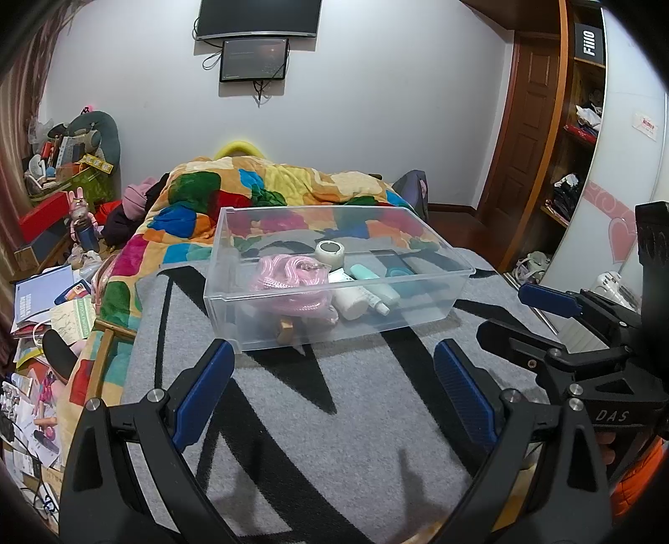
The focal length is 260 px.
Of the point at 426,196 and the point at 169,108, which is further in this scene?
the point at 426,196

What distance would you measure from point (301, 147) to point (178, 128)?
2.807 ft

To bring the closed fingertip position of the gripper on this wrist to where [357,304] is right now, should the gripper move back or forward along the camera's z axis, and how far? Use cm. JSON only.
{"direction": "forward", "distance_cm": 8.5}

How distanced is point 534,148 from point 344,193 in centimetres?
179.7

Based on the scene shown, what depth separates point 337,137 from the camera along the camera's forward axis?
1597mm

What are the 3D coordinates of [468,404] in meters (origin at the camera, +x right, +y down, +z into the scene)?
(0.047, 0.047, 0.073)

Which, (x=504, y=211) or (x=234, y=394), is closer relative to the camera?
(x=234, y=394)

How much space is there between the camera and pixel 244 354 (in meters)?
0.21

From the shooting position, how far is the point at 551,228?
1.22 meters

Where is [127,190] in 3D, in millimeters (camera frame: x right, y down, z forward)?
(-782, -303, 699)

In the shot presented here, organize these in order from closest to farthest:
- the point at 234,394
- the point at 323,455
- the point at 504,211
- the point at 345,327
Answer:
the point at 323,455
the point at 234,394
the point at 345,327
the point at 504,211

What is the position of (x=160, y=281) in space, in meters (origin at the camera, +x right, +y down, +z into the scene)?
(-0.218, 0.014, 0.270)

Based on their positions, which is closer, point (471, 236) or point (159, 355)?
point (159, 355)

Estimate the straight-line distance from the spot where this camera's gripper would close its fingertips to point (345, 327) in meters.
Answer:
0.10

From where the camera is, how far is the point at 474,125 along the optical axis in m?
1.74

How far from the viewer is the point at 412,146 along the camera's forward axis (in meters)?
1.76

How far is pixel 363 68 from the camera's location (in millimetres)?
1306

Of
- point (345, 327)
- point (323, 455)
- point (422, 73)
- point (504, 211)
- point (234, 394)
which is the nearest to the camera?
point (323, 455)

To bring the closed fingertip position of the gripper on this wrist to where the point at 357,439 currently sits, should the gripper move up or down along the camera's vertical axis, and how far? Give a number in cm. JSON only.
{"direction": "down", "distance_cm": 9.3}

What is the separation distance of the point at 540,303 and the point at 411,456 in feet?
0.52

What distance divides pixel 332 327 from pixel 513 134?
240.3 centimetres

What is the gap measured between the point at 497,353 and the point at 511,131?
2.43 m

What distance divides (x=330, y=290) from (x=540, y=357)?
151 millimetres

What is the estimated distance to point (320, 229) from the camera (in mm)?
333

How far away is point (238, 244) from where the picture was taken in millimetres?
310

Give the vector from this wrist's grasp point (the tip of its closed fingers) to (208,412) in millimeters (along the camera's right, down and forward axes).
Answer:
(-46, 18, -55)

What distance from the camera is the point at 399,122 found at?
1.62m
